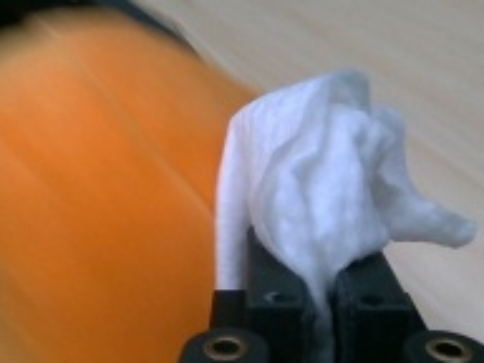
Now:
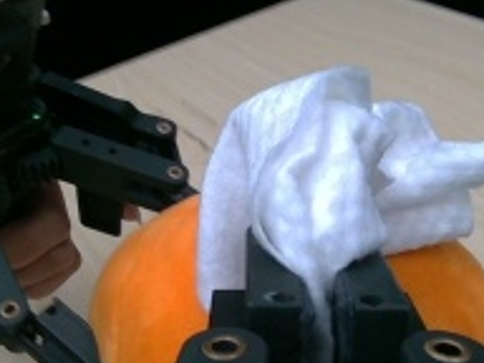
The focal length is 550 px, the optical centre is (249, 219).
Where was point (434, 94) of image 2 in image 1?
out of view
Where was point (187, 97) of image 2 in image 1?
out of view
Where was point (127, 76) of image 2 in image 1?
out of view
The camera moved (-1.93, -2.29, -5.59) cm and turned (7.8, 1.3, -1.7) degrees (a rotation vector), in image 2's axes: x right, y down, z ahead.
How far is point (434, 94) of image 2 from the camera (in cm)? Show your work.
Match in image 1: out of view, so can't triangulate
Estimated depth ≈ 46.8 cm
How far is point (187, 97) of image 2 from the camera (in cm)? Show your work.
Match in image 1: out of view, so can't triangulate
Estimated depth ≈ 50.9 cm
